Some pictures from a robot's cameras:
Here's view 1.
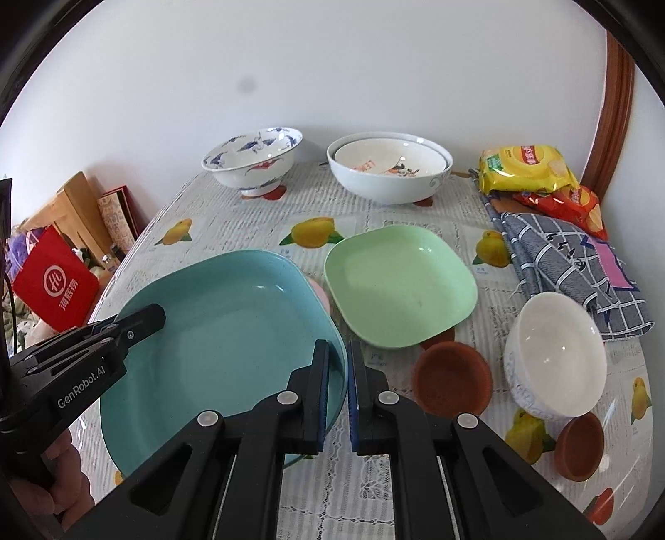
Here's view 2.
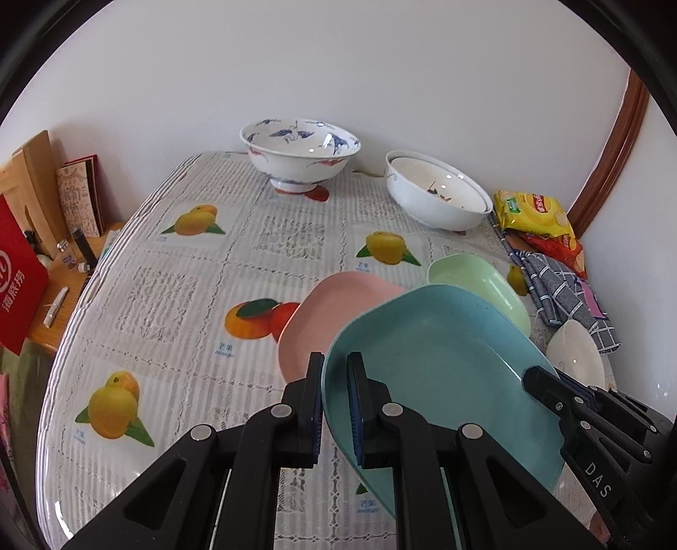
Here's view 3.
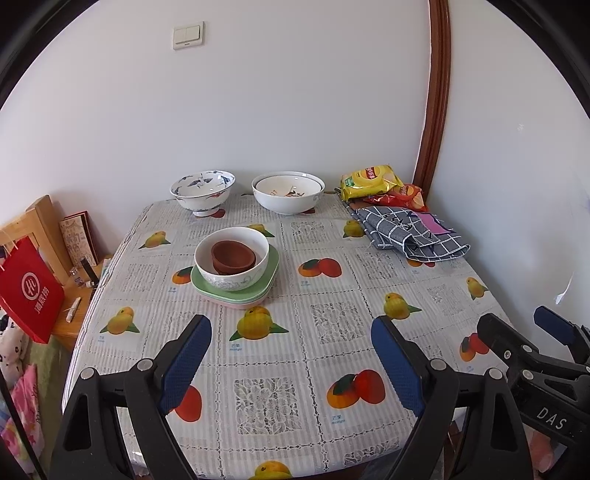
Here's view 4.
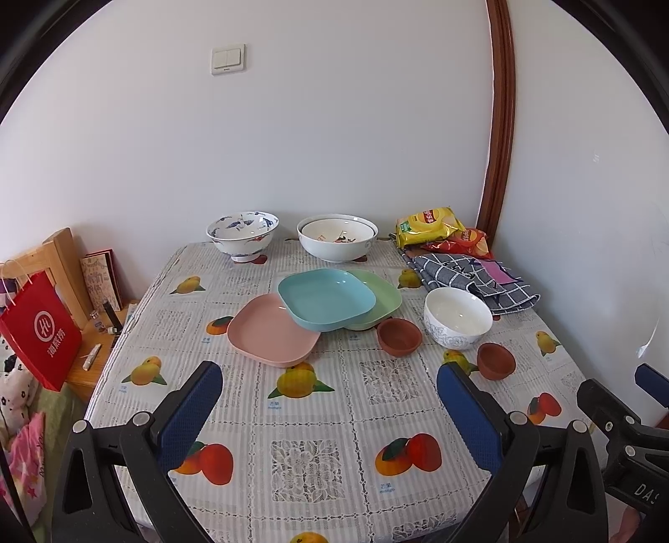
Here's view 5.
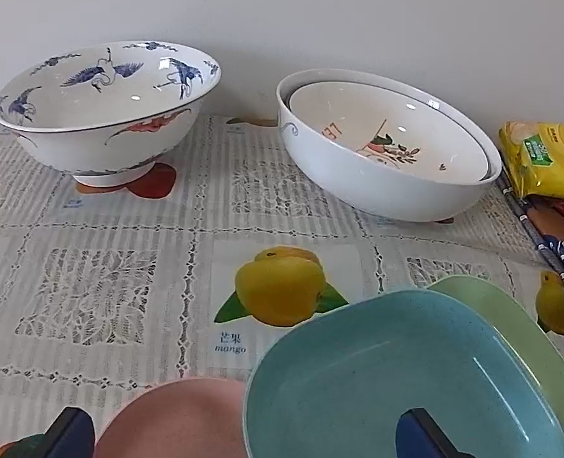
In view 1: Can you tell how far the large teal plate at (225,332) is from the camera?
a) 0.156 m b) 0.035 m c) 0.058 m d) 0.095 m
a
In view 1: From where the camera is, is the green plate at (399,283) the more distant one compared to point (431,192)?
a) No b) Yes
a
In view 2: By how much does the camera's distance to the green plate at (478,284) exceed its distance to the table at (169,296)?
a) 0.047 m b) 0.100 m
b
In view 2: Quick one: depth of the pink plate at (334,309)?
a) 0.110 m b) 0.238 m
b
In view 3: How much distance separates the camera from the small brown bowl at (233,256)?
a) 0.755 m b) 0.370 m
b
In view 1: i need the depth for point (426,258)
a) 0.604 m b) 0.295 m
b
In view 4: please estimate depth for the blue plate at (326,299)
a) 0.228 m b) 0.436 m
b
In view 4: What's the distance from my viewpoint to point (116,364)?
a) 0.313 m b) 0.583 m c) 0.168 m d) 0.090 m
a
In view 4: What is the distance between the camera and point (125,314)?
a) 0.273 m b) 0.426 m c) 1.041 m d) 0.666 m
d
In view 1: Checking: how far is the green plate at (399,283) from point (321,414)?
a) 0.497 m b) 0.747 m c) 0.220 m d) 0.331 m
c
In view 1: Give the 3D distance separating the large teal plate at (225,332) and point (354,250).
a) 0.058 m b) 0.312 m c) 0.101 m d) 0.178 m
d
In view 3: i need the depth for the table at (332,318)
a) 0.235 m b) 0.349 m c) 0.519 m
b
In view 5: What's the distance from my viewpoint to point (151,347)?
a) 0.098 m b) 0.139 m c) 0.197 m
c
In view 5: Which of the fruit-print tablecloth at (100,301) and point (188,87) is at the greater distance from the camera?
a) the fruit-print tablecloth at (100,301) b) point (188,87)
b
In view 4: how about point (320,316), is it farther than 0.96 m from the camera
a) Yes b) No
b
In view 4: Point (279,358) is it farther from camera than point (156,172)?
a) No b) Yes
a
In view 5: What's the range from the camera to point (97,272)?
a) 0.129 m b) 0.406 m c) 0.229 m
c
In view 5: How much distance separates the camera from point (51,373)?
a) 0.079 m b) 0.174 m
b
